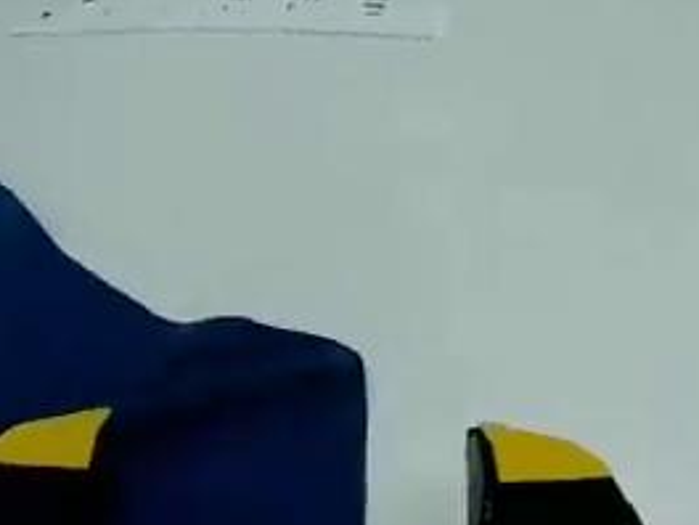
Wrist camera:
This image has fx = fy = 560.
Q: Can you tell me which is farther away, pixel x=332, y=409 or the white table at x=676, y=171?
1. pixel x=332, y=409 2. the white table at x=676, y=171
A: 2
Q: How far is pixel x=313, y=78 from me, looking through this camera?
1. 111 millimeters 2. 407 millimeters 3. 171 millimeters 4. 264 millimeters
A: 4
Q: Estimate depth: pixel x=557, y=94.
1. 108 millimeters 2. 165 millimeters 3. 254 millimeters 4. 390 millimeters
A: 3
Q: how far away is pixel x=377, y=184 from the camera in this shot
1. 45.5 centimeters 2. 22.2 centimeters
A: 2
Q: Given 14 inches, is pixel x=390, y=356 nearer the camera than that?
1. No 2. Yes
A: 2
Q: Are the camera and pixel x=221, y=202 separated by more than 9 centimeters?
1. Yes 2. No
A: 1
